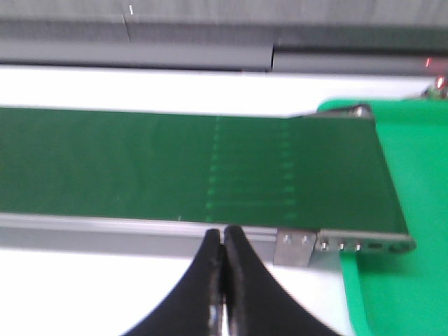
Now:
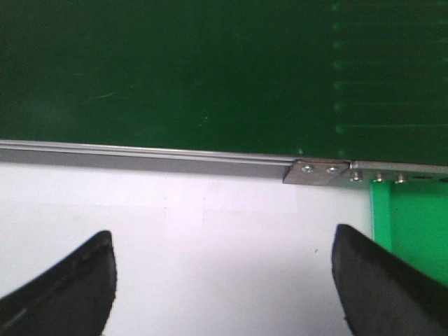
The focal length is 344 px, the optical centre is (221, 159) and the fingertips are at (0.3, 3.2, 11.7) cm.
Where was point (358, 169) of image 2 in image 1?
[324, 238]
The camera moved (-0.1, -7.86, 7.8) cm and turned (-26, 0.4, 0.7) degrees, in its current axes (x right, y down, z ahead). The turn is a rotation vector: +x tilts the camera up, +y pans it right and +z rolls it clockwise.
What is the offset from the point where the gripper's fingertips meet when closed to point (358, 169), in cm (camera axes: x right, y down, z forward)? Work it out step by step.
Same point in image 1: (324, 238)
Lens distortion: small
Without the rotation = (324, 238) rotated by (26, -0.4, -0.7) degrees = (321, 78)
Disparity in y = 78 - 169 = -91 px
Pixels from centre = 78 - 159 = -81 px
Depth = (focal length × move down - pixels from centre × move ahead) / disparity = (344 × (-7.86) - (-81) × 7.8) / (-91) = (-2703.84 - (-631.8)) / (-91) = -2072.04 / (-91) = 22.8 cm
Right of the camera ≈ 8.9 cm
Down from the camera ≈ 0.6 cm
Offset = (right, down, depth) - fingertips = (8.9, 0.6, 22.8) - (0.3, 3.2, 11.7) = (8.6, -2.6, 11.1) cm
Between the fingers? no
